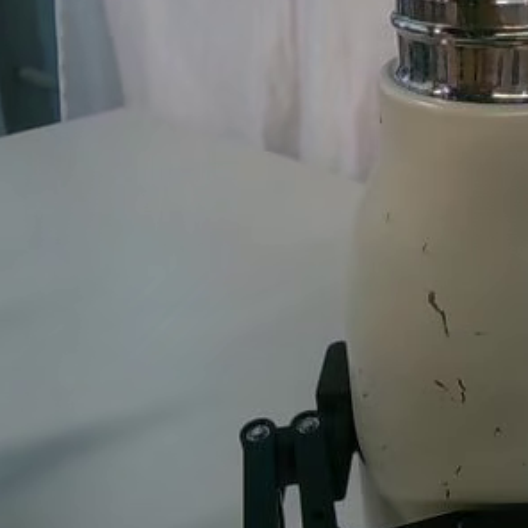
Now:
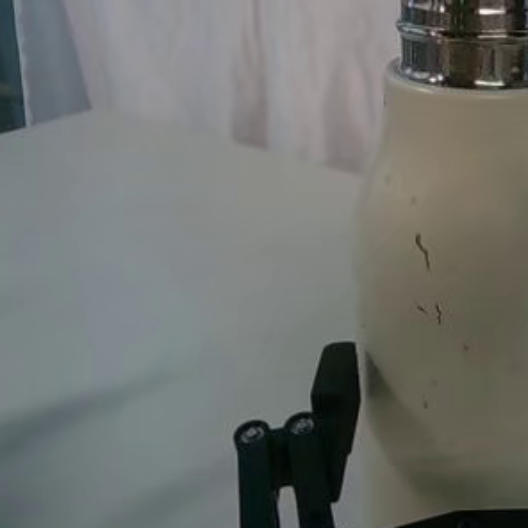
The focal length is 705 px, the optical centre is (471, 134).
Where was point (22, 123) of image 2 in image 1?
[56, 118]
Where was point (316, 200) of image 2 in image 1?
[344, 217]
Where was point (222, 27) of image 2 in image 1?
[258, 30]
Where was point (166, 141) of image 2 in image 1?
[196, 145]
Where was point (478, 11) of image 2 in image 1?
moved
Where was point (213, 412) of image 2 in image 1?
[221, 454]
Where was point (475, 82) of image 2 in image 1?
moved
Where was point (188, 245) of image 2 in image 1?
[209, 259]
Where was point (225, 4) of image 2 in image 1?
[262, 7]
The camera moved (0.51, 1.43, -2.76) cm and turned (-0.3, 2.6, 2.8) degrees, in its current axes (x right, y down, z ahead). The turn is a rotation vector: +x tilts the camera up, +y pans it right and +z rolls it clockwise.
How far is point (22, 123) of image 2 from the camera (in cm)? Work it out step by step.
In image 1: (56, 118)
Lens distortion: too large to triangulate
Estimated depth ~ 114.1 cm
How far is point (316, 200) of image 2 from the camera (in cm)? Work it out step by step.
In image 1: (344, 217)
Lens distortion: small
Corrected for the turn = (344, 217) rotated by (0.3, -2.6, -2.8) degrees = (315, 221)
Shift in y = 221 - 200 = 21 px
Pixels from centre = 221 - 134 = 87 px
Depth = (focal length * move down - pixels from centre * move ahead) / shift = (705 * 1.43 - 87 * (-2.76)) / 21 = (1008.15 - (-240.12)) / 21 = 1248.27 / 21 = 59.4 cm
